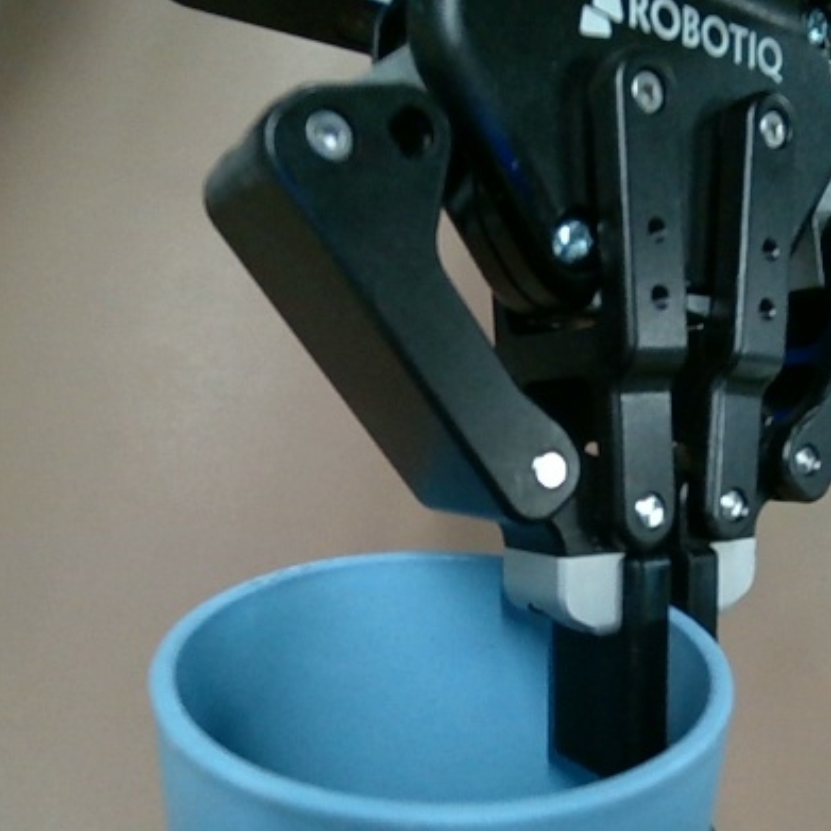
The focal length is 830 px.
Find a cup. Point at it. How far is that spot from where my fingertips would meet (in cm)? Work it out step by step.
Where the fingertips would meet: at (456, 811), depth ≈ 16.4 cm
Cup: at (441, 787), depth ≈ 16.7 cm
Forward = object depth - fingertip depth = 16.7 - 16.4 = 0.3 cm
Right of the fingertips ≈ -0.3 cm
Down from the fingertips ≈ -0.4 cm
Total distance = √(forward² + right² + down²) = √(0.3² + (-0.3)² + (-0.4)²) = 0.6 cm
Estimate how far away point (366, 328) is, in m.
0.109
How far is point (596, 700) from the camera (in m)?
0.149
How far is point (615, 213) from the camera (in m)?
0.120
